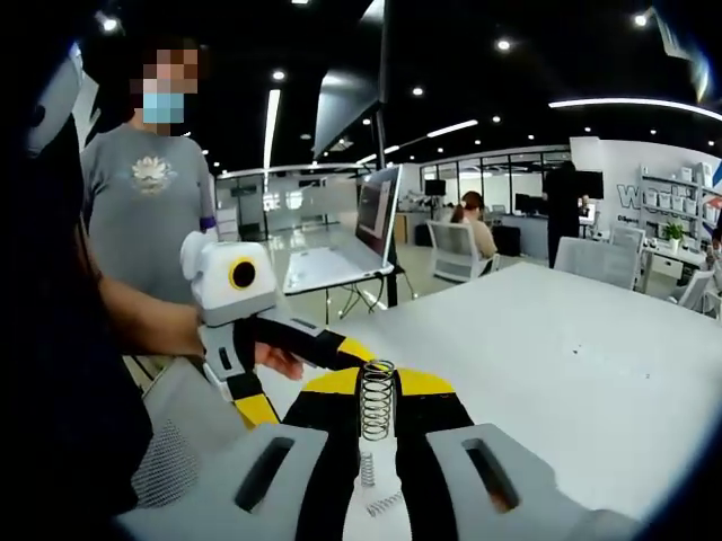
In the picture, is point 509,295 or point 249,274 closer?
point 249,274

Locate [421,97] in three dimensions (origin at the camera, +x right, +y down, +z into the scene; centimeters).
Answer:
(84.7, -282.4, 322.1)

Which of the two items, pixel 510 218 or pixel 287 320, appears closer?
pixel 287 320

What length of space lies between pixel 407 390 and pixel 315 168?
17.396 ft

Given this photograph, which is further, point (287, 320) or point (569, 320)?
point (569, 320)

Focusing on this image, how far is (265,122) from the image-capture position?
3448 millimetres

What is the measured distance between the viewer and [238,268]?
0.565 ft

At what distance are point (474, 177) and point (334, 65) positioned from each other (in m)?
5.512

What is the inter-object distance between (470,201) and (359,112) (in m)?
1.646

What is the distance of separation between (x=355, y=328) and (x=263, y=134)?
481.7 centimetres

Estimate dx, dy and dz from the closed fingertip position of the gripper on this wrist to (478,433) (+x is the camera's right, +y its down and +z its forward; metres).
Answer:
(0.027, -0.014, -0.075)

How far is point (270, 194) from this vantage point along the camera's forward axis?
15.900 ft

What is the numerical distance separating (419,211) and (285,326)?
528.5 centimetres

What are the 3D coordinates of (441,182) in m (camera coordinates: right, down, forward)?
(1.572, -1.861, 4.920)

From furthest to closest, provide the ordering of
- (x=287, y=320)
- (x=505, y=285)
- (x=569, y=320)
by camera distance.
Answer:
1. (x=505, y=285)
2. (x=569, y=320)
3. (x=287, y=320)

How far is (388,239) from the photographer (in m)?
0.569

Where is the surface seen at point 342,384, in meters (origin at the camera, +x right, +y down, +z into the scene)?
(-0.012, 0.049, 0.089)

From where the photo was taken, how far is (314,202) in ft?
16.172

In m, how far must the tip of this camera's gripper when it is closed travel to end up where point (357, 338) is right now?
0.445

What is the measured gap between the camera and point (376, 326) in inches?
24.06

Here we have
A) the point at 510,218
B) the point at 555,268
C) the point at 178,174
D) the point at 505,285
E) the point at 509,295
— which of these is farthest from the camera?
the point at 510,218

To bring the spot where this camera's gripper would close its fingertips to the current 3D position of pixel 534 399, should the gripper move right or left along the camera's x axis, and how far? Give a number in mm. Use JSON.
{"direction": "right", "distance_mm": 271}

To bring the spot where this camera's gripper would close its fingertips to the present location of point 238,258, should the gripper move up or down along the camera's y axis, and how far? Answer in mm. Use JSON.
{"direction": "up", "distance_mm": 68}

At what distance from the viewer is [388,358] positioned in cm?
46.9

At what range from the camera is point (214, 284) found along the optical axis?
15.7cm

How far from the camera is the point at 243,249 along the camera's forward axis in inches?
6.98

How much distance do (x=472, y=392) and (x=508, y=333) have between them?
0.762 feet
